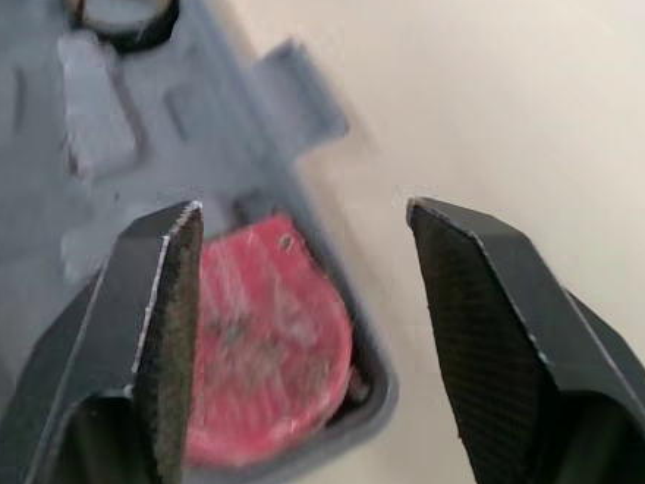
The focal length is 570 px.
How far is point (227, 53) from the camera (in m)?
0.20
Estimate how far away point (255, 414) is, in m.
0.14
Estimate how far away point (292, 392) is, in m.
0.14
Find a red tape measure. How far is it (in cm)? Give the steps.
Position in the image: (258, 339)
Opposite edges: (264, 460), (284, 217)
Apparent size = sqrt((284 - 264)^2 + (460 - 217)^2) = 244 px
Actual size ≈ 6.4 cm
Distance from the camera = focal length * actual size / apparent size = 570 * 6.4 / 244 = 15.0 cm
